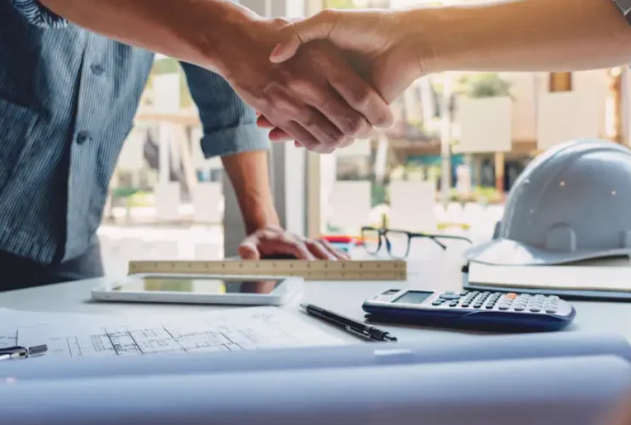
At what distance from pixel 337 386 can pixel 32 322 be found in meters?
0.37

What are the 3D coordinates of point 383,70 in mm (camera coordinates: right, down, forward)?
(93, -194, 804)

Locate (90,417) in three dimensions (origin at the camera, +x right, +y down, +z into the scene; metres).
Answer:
(-0.10, 0.09, 0.26)

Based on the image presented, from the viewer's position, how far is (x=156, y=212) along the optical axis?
155 centimetres

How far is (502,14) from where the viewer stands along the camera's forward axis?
66cm

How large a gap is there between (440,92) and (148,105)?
2.44 feet

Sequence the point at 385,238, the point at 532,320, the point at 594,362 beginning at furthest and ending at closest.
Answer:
1. the point at 385,238
2. the point at 532,320
3. the point at 594,362

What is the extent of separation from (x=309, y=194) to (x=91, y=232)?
1.85 ft

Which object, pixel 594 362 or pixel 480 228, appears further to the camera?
pixel 480 228

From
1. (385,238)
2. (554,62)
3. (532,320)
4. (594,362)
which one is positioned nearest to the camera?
(594,362)

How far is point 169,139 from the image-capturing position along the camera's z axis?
1.52m

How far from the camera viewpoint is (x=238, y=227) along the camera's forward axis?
1.34 m

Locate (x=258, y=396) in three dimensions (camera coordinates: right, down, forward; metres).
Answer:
(-0.03, 0.08, 0.27)

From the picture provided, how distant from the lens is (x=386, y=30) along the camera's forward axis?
76cm

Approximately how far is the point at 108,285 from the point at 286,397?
486 mm

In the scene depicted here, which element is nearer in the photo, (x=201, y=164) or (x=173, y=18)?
(x=173, y=18)

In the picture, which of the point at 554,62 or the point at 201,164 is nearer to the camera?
the point at 554,62

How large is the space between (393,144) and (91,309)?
830 millimetres

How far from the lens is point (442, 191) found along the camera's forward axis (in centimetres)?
126

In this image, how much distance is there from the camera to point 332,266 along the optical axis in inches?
32.1

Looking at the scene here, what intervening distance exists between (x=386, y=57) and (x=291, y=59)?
0.13 metres

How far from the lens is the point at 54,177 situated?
0.87 metres

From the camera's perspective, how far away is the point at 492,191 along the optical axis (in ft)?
3.91
